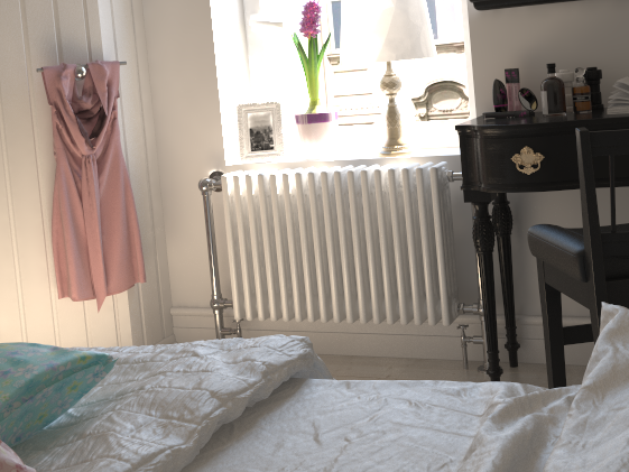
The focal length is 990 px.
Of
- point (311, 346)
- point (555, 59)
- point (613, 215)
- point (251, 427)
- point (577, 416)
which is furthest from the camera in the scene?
point (555, 59)

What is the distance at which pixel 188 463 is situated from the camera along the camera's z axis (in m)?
1.49

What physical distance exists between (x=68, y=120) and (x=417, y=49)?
47.4 inches

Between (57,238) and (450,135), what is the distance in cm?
142

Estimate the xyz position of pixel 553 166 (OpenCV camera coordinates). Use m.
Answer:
(0.66, -0.19, 2.76)

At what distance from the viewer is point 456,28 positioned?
3457 millimetres

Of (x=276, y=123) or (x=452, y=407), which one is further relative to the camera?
(x=276, y=123)

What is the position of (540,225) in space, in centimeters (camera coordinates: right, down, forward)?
(57, -3, 250)

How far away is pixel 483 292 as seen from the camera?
119 inches

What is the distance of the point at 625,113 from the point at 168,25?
1.70 metres

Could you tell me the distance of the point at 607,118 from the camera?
107 inches

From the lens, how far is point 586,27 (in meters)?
3.04

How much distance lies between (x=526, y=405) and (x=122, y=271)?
2.22m

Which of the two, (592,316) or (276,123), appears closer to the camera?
(592,316)

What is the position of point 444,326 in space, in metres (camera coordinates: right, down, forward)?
(0.44, 0.30, 3.42)

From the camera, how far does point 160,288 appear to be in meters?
3.78

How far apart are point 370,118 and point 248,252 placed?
0.67 metres

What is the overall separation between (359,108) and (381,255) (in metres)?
0.65

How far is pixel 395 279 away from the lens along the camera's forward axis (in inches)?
132

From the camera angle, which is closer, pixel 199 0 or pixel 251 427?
pixel 251 427

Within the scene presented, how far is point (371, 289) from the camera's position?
333 cm

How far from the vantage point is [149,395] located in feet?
5.30

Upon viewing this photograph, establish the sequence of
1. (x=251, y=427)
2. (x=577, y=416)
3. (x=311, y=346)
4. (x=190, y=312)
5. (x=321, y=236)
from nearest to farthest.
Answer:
(x=577, y=416), (x=251, y=427), (x=311, y=346), (x=321, y=236), (x=190, y=312)
